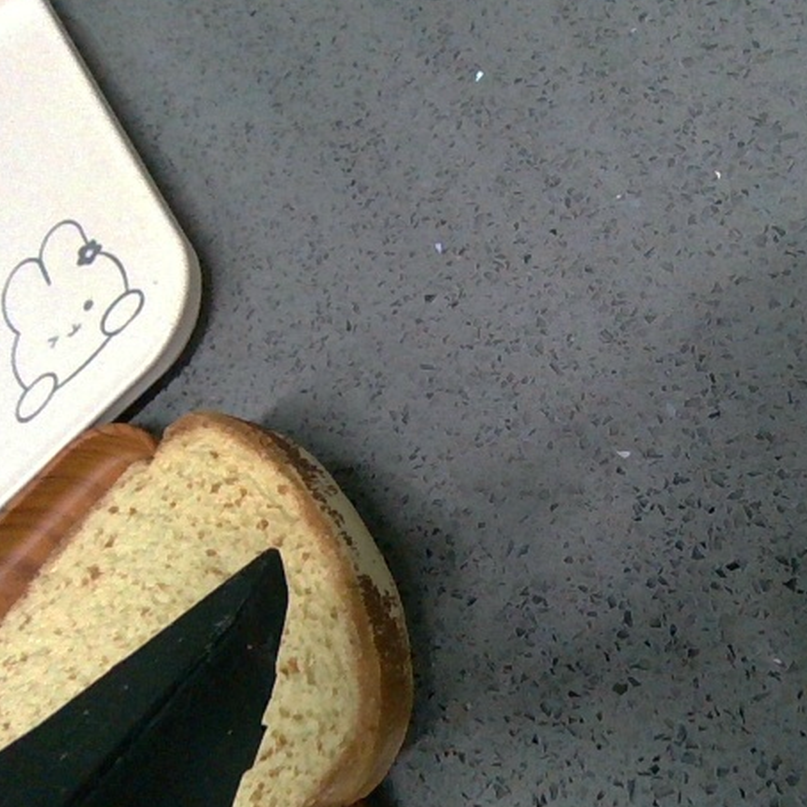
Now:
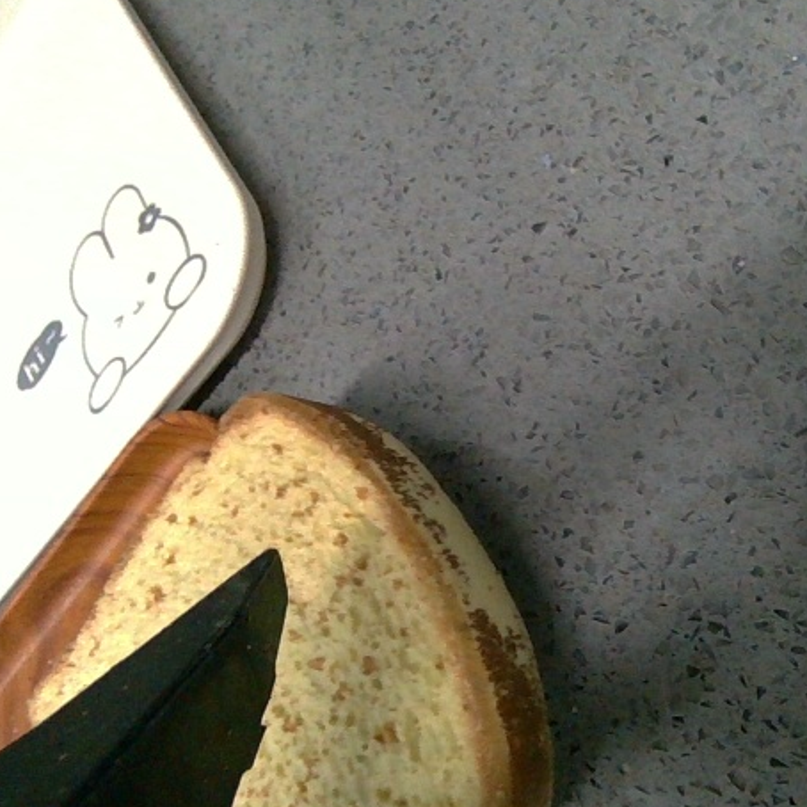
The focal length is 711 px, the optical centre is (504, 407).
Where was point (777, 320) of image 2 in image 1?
[593, 381]
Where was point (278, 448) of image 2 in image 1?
[214, 454]
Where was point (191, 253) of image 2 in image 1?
[129, 288]
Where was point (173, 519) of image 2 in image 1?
[114, 510]
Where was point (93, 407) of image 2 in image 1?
[20, 417]
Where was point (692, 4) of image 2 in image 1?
[552, 146]
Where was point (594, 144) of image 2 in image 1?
[475, 239]
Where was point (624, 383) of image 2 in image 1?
[485, 420]
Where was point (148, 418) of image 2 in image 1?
[82, 429]
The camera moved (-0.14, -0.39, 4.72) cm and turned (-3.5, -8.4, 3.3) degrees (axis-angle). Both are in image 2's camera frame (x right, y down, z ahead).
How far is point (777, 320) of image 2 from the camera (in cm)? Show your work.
In image 1: (593, 381)
Lens distortion: small
With the camera's turn undone = (593, 381) rotated by (3.5, 8.4, -3.3) degrees = (699, 328)
Parallax in x = 699 - 777 = -78 px
Pixels from centre = 699 - 504 = 195 px
Depth = (focal length * move right - pixels from centre * move ahead) / parallax = (711 * (-0.14) - 195 * 4.72) / (-78) = (-99.54 - 920.4) / (-78) = -1019.94 / (-78) = 13.1 cm
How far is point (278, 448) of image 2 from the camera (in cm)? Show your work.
In image 1: (214, 454)
Lens distortion: small
With the camera's turn undone = (214, 454) rotated by (3.5, 8.4, -3.3) degrees = (332, 422)
Parallax in x = 332 - 278 = 54 px
Pixels from centre = 332 - 504 = -172 px
Depth = (focal length * move right - pixels from centre * move ahead) / parallax = (711 * (-0.14) - (-172) * 4.72) / 54 = (-99.54 - (-811.84)) / 54 = 712.3 / 54 = 13.2 cm
